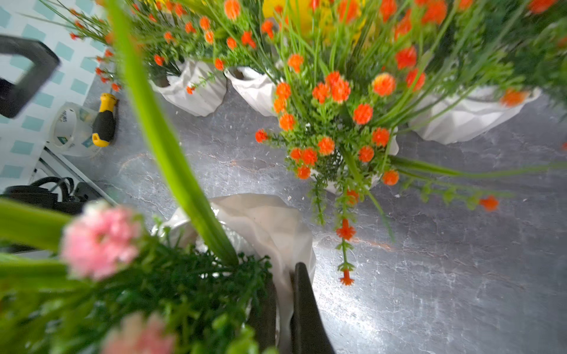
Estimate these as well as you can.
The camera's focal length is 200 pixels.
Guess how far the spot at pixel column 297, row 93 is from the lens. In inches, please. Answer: 4.5 in
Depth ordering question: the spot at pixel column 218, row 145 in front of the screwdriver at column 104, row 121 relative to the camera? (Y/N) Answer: Y
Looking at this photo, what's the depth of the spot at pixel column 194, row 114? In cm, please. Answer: 33.7 cm
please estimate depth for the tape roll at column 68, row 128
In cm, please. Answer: 43.0 cm
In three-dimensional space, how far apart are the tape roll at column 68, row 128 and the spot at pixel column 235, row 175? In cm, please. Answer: 41.7 cm
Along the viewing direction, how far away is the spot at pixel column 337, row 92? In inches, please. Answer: 3.9 in
